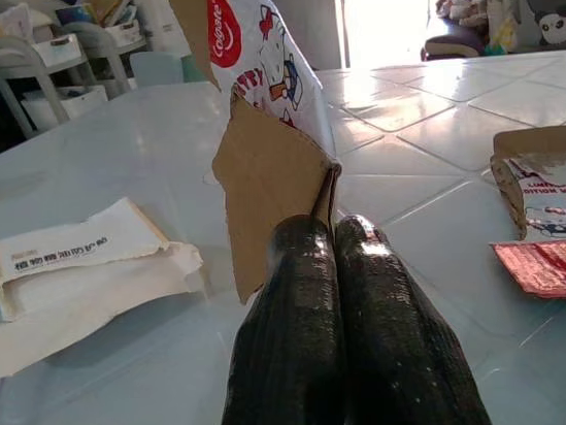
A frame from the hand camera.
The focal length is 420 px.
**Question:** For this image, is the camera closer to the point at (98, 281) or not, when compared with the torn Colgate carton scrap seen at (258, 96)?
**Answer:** No.

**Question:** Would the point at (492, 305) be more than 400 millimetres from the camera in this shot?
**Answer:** No.

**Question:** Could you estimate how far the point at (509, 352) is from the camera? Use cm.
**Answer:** Approx. 18.5 centimetres.

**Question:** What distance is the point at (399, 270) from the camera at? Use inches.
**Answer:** Approx. 2.9 inches.

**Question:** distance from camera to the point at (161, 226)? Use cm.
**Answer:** Approx. 32.8 centimetres.

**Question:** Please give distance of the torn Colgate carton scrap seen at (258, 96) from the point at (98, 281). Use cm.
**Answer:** Approx. 18.4 centimetres.

